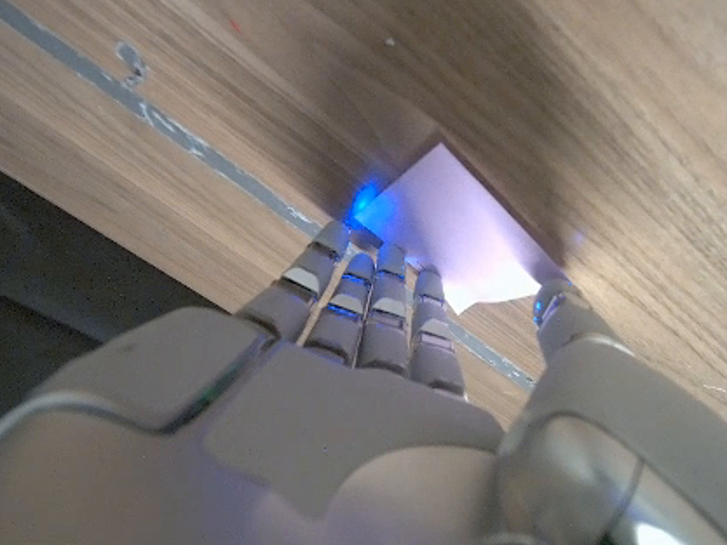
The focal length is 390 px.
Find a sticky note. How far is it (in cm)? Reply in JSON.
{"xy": [455, 234], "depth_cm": 15.6}
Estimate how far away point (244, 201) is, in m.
0.21
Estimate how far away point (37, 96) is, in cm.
21.0
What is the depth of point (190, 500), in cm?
4.9
